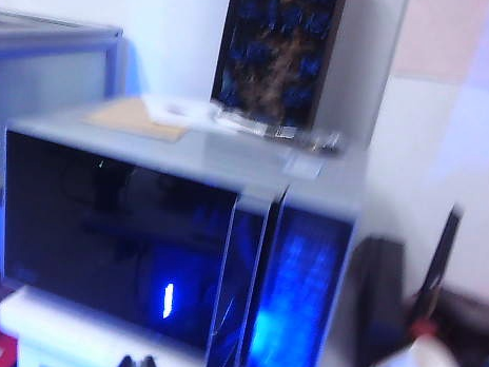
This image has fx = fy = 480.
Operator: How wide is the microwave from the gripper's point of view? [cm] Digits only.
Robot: 28.8
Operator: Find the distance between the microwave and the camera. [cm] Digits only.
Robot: 57.1
